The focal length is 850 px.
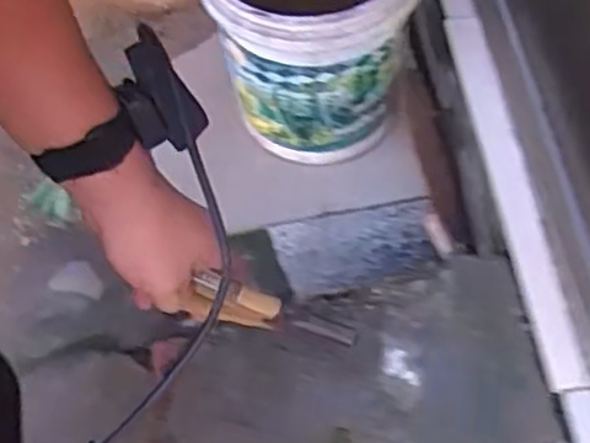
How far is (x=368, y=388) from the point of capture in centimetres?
110.7

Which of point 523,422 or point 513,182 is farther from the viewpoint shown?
point 513,182

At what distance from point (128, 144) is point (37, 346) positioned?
942mm

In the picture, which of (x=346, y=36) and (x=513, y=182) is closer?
(x=346, y=36)

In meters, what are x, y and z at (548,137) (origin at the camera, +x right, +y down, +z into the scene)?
(0.344, -0.114, 1.140)

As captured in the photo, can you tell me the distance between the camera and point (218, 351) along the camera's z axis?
1.213 metres

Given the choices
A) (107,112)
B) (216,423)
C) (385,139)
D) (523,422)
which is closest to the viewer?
(107,112)

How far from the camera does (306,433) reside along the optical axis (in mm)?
1119

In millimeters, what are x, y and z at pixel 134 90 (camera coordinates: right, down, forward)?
(-97, -79, 516)

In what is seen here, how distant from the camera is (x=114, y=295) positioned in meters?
1.352

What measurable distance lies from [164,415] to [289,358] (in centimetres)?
19.2

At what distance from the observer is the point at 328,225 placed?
4.372ft

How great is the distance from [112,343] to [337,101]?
50.1 centimetres

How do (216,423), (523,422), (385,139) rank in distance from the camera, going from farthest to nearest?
(385,139) > (216,423) > (523,422)

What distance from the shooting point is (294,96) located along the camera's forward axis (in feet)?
4.023

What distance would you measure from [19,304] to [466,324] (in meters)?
0.755

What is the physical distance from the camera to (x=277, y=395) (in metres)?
1.159

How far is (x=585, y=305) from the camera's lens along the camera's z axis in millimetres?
1050

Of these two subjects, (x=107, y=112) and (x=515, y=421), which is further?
(x=515, y=421)

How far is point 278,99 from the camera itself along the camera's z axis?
124.2 centimetres

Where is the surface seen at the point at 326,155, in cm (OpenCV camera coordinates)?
(5.1, -10.7, 138.0)

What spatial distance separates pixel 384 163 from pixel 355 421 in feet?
1.426

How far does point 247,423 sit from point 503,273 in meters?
0.392
